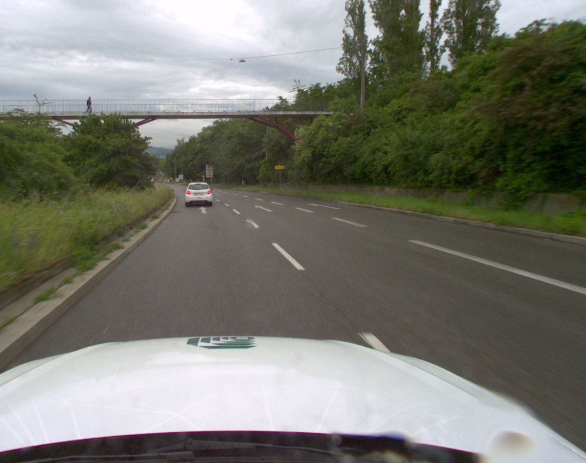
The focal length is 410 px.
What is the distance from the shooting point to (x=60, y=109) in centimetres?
3441

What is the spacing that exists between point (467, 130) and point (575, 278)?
1070cm

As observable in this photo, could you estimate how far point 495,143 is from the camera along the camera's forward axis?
48.5 ft

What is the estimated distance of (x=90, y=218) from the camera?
27.1 ft

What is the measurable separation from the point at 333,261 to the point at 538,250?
14.0 feet

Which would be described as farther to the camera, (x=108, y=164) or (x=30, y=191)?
(x=108, y=164)

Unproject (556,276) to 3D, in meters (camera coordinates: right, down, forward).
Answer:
(3.83, 0.61, 7.22)

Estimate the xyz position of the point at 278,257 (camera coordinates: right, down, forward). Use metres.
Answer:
(-0.35, 0.48, 8.37)

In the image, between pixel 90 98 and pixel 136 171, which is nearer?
pixel 136 171

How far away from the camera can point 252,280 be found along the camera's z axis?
6.52m

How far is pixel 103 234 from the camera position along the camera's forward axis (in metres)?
8.46

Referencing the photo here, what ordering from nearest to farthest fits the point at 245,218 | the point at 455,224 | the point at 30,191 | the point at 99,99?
1. the point at 30,191
2. the point at 455,224
3. the point at 245,218
4. the point at 99,99

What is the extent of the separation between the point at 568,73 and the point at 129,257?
42.5 ft

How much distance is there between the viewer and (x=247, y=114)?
131 ft

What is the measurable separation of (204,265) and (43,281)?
2807mm

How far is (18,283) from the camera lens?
4701mm

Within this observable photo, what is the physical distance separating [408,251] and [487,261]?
1453 millimetres

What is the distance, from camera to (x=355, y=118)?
29022 mm

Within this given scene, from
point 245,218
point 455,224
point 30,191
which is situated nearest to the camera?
point 30,191

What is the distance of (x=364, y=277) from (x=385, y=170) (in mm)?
18772

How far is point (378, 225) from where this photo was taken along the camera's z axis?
1417 cm

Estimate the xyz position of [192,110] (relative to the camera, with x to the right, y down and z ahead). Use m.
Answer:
(-10.81, -12.74, 41.93)

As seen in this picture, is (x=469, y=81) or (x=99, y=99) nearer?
(x=469, y=81)
